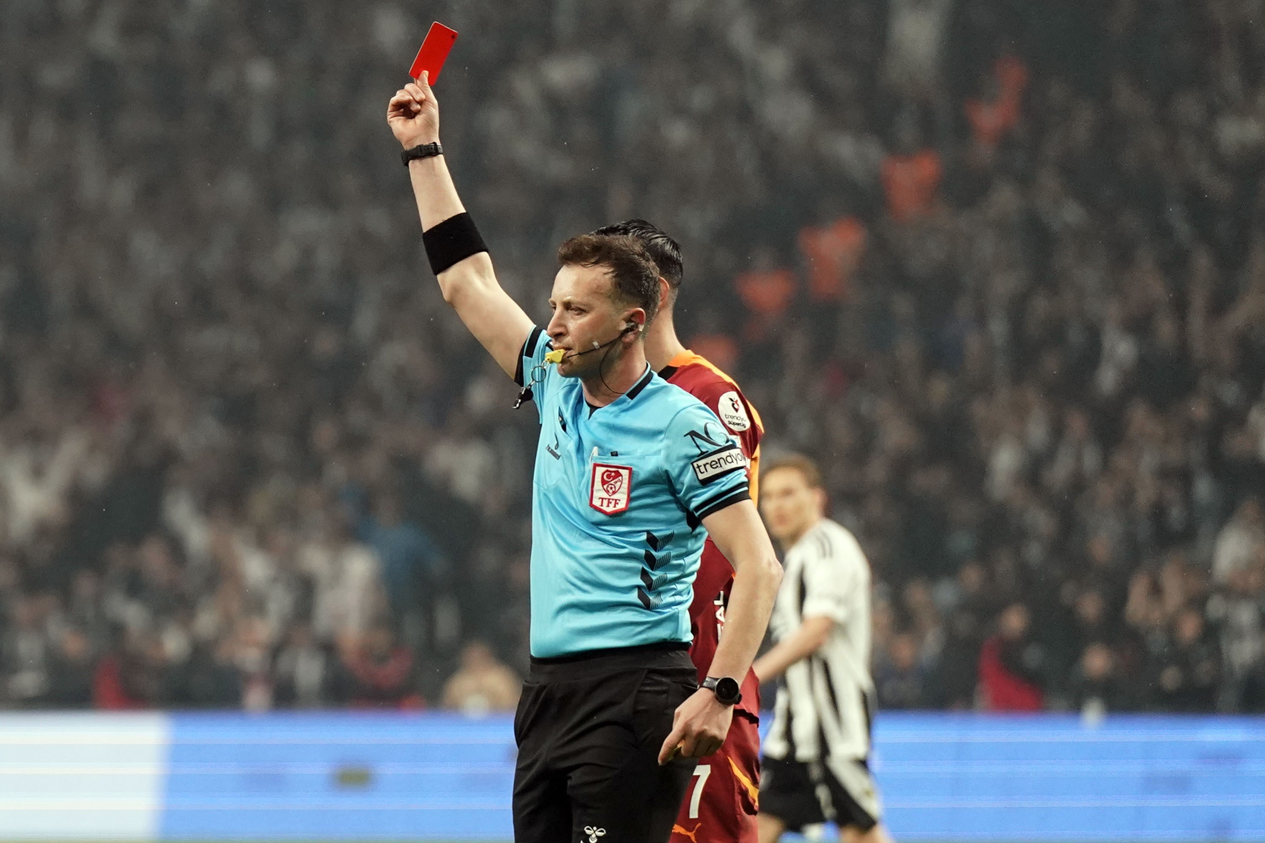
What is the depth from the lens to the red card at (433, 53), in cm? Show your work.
Opposite edges: (442, 23), (416, 77)
Actual span parallel to the image plane ≈ 11.0 cm
Span in the image = √((442 − 416)² + (77 − 23)²) = 60 px
Focal length ≈ 6970 px
Depth = focal length × actual span / span in the image = 6970 × 11.0 / 60 = 1277.8 cm
